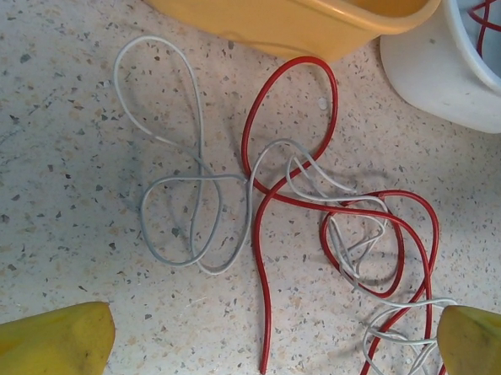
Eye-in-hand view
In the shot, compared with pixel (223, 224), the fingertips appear lower.
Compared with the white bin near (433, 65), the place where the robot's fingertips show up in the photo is lower.
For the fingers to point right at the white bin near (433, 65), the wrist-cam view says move up.
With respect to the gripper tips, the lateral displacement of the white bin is 9 cm right.
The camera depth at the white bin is 18 cm.
